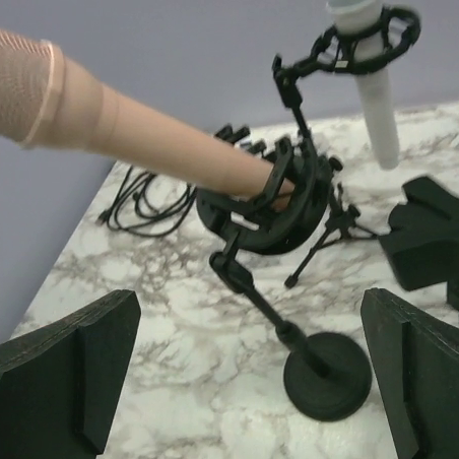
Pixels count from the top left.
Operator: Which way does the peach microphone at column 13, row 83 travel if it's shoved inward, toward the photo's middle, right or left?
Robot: Right
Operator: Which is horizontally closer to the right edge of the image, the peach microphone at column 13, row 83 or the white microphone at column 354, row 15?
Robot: The white microphone
